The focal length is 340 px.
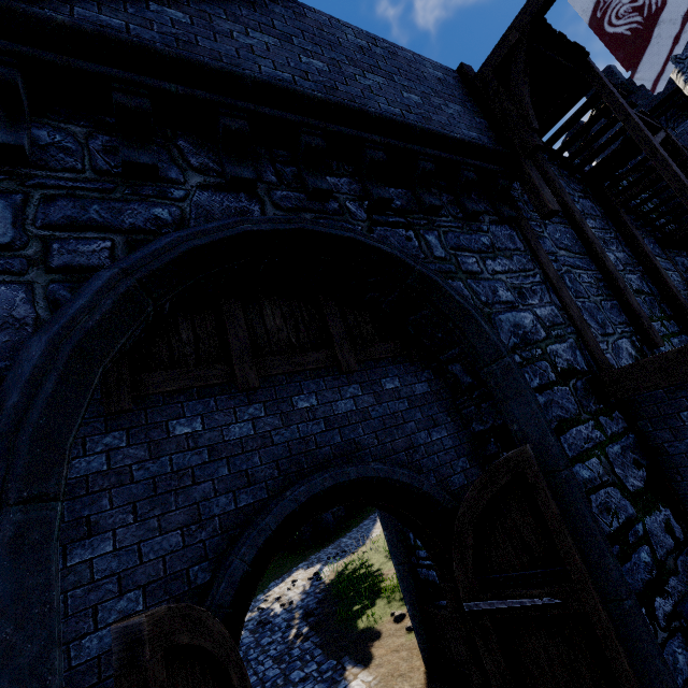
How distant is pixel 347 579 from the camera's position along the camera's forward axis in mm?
12695

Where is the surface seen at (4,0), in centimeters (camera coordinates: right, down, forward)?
(-294, -298, 298)

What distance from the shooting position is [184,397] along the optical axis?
371 cm

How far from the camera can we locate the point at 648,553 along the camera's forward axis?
4430 millimetres

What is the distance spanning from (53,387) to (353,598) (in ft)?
38.7

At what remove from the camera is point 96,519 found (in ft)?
9.79

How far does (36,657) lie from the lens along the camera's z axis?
5.96 ft

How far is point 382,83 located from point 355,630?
1204 cm

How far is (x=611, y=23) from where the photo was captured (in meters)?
5.01

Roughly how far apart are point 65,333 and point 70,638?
234 cm

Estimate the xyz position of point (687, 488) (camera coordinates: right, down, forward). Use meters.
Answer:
(5.02, 2.11, 5.03)

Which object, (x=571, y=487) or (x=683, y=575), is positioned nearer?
(x=571, y=487)

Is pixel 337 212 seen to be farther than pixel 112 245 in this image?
Yes

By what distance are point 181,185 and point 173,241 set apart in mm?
986

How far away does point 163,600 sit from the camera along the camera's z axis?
9.70 feet

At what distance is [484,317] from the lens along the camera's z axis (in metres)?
4.60

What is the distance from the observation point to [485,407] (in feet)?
16.3

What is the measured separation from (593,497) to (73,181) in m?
6.79

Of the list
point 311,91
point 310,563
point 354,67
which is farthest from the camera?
point 310,563

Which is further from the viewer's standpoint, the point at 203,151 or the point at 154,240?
the point at 203,151

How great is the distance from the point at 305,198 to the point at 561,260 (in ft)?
17.8

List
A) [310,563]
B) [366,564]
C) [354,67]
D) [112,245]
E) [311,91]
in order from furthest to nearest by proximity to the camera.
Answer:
[310,563], [366,564], [354,67], [311,91], [112,245]

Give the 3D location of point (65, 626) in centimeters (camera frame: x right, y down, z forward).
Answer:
(-215, 217, 265)
